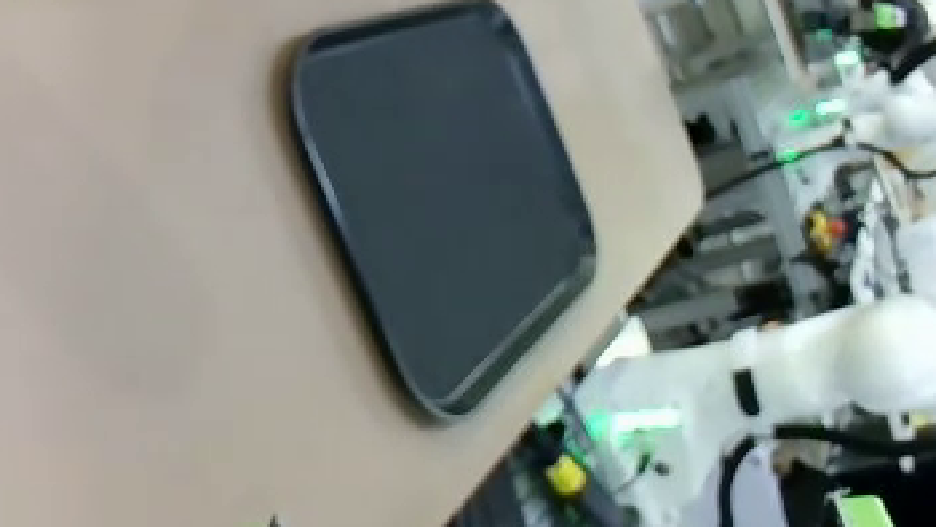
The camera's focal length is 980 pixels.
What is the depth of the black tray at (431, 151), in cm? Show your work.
Actual size ≈ 26.1 cm
Edges: (383, 21), (514, 363)
Size in the image = √((514 − 383)² + (363 − 21)²) = 366 px
Distance = focal length × actual size ÷ size in the image = 980 × 26.1 ÷ 366 = 69.9 cm
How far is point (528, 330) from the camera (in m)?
0.728
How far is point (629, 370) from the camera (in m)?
1.160
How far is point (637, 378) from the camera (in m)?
1.143
